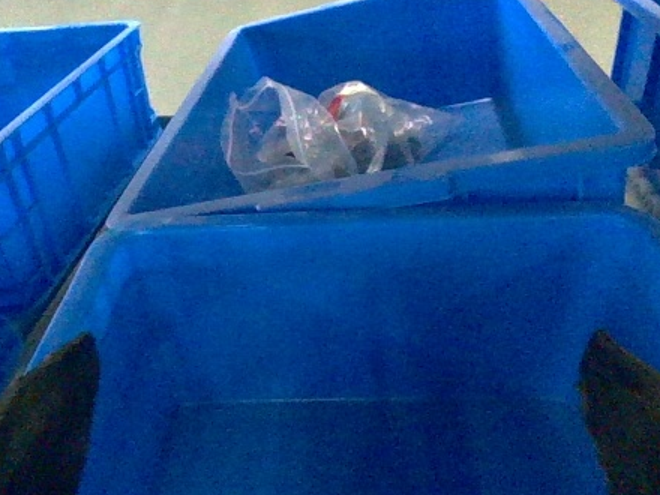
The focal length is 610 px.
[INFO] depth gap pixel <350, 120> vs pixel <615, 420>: 577 mm.
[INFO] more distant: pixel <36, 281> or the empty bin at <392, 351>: Pixel <36, 281>.
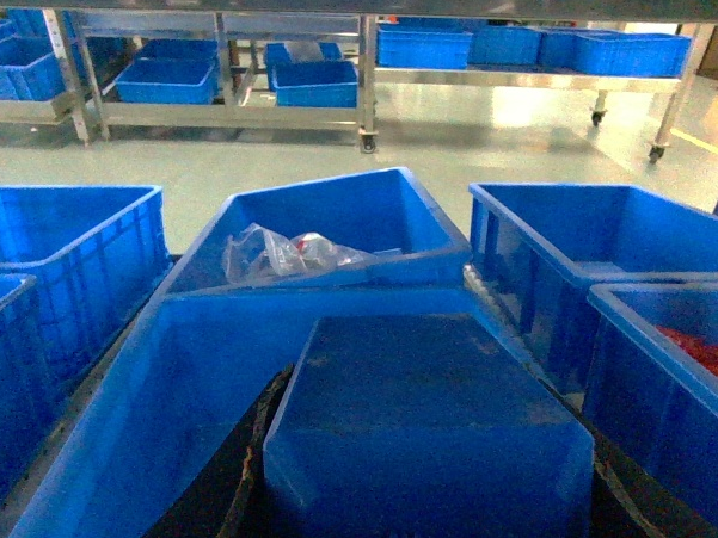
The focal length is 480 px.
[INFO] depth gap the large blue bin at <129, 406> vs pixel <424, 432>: 296 mm.
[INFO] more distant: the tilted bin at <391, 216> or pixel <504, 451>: The tilted bin at <391, 216>.
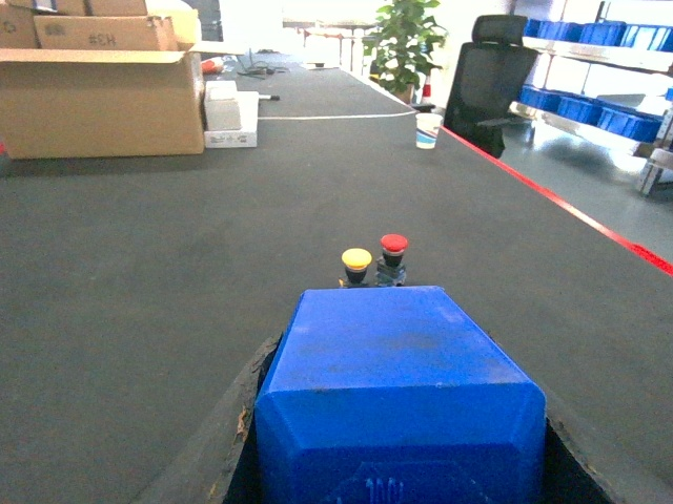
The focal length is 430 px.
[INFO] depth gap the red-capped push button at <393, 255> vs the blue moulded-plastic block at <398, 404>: 534 mm.
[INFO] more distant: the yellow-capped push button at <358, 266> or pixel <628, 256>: Pixel <628, 256>.
